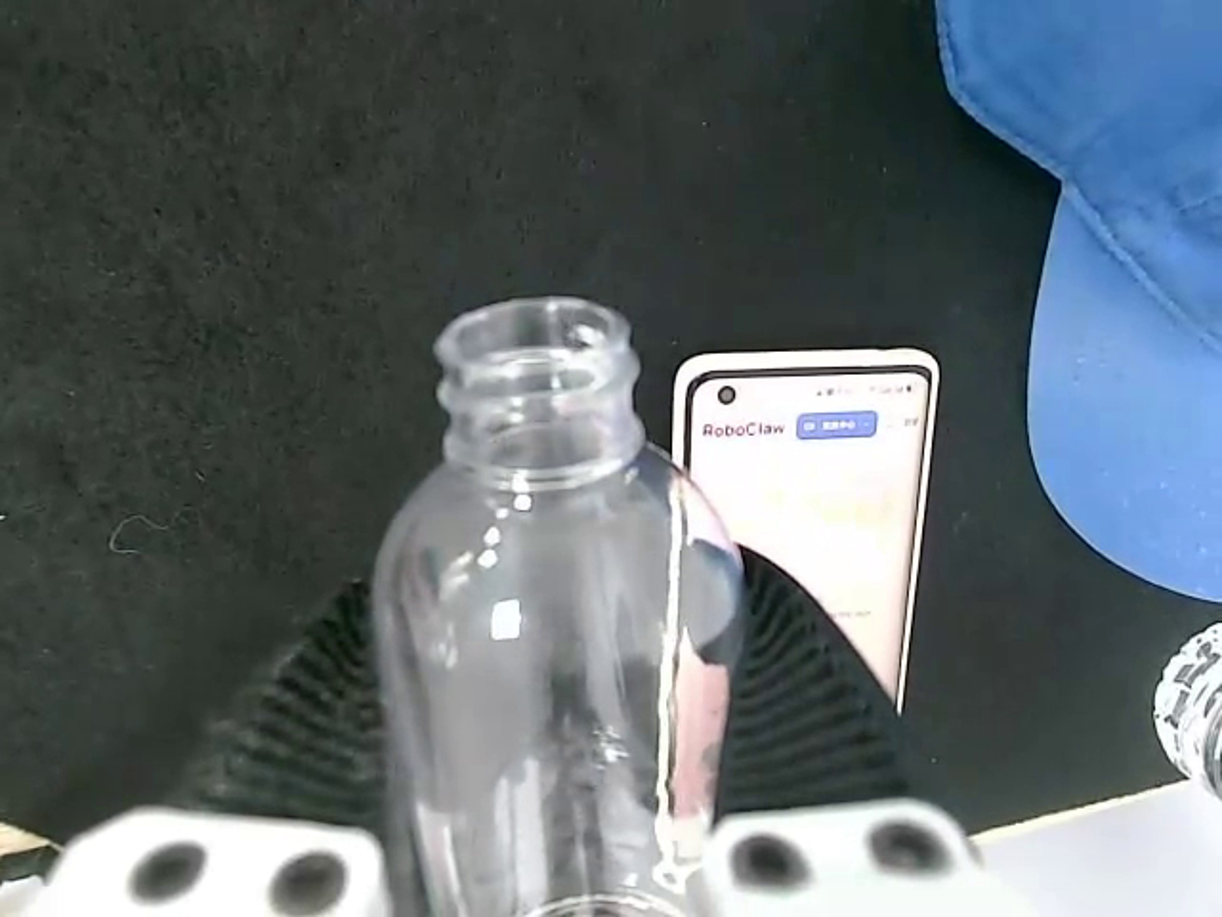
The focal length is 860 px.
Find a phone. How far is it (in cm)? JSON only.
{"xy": [808, 444], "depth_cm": 22.9}
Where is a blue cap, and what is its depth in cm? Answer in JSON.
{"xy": [1096, 86], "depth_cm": 18.0}
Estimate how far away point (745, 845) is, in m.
0.078
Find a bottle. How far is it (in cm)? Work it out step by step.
Location: (1190, 688)
Opposite edges: (1187, 640), (1187, 776)
Apparent size = 776 - 640 = 136 px
Actual size: about 4.1 cm
Depth = focal length * actual size / apparent size = 860 * 4.1 / 136 = 25.9 cm
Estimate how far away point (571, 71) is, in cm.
20.4
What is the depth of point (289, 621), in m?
0.228
